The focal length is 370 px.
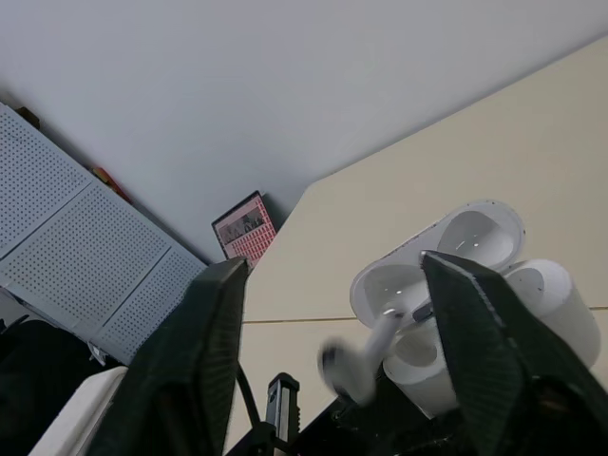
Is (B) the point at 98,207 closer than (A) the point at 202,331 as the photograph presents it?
No

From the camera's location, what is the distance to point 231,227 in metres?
1.115

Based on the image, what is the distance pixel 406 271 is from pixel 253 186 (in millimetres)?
883

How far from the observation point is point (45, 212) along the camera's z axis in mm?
1175

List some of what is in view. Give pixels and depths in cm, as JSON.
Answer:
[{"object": "white earbud case", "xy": [546, 304], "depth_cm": 8.9}]

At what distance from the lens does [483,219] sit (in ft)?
0.344

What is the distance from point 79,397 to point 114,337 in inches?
49.79

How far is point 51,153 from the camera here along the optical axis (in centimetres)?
122.6

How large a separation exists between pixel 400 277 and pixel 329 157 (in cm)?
70.2

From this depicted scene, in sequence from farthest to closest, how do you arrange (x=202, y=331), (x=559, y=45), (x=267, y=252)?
(x=267, y=252), (x=559, y=45), (x=202, y=331)

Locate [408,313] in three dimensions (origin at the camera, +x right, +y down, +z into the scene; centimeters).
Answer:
(3.1, 2.5, 11.3)

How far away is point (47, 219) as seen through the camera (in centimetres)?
117.6

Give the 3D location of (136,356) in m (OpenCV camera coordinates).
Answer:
(-0.031, 0.023, 0.067)

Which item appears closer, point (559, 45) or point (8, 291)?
point (559, 45)

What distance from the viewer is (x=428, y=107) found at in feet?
2.046

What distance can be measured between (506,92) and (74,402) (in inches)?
23.71

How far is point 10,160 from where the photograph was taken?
1153 millimetres

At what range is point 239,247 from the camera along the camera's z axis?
111.6cm
